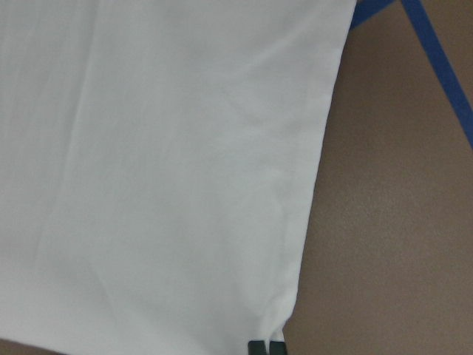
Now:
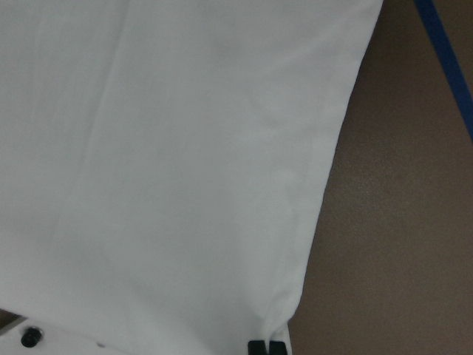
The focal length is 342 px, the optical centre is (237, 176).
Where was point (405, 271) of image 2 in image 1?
[428, 323]
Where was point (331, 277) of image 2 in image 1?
[351, 333]
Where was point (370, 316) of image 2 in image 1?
out of view
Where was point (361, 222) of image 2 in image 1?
[381, 276]
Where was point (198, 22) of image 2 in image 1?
[209, 83]
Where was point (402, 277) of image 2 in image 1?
[425, 330]
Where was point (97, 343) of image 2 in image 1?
out of view
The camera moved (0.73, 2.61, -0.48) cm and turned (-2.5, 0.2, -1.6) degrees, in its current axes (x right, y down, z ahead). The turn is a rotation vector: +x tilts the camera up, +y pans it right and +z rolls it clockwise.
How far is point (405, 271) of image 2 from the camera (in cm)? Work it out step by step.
Same point in image 1: (428, 323)
Lens distortion: small
With the camera's turn undone = (428, 323) rotated by (2.5, -0.2, 1.6) degrees = (419, 310)
Parallax in y = 310 - 271 = 39 px
Pixels from centre = 310 - 176 = 134 px
Depth = (focal length * move down - pixels from centre * move ahead) / parallax = (342 * 2.61 - 134 * (-0.48)) / 39 = (892.62 - (-64.32)) / 39 = 956.94 / 39 = 24.5 cm
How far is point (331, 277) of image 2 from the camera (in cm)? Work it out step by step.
Same point in image 1: (351, 333)
Lens distortion: small
With the camera's turn undone = (351, 333) rotated by (2.5, -0.2, 1.6) degrees = (343, 318)
Parallax in y = 318 - 277 = 41 px
Pixels from centre = 318 - 176 = 142 px
Depth = (focal length * move down - pixels from centre * move ahead) / parallax = (342 * 2.61 - 142 * (-0.48)) / 41 = (892.62 - (-68.16)) / 41 = 960.78 / 41 = 23.4 cm
